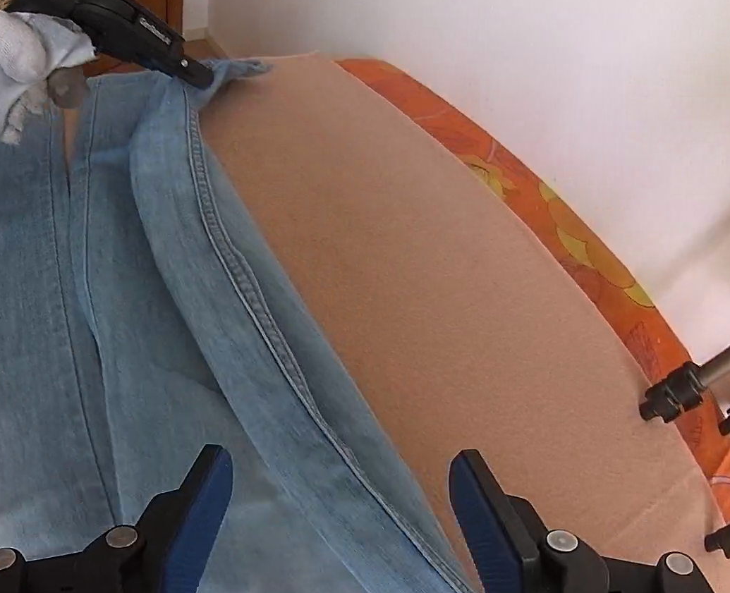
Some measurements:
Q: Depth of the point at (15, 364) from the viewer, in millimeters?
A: The point at (15, 364) appears at a camera distance of 188 millimeters.
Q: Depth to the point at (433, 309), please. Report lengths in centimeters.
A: The point at (433, 309) lies at roughly 25.8 centimeters from the camera.
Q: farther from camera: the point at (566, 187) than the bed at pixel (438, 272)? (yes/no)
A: yes
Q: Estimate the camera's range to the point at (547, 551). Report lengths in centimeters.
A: The point at (547, 551) is at a depth of 6.4 centimeters.
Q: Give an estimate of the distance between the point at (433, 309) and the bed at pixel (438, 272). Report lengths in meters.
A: From the point at (433, 309) to the bed at pixel (438, 272) it is 0.031 meters.
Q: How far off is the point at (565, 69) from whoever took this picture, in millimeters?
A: The distance between the lens and the point at (565, 69) is 332 millimeters.
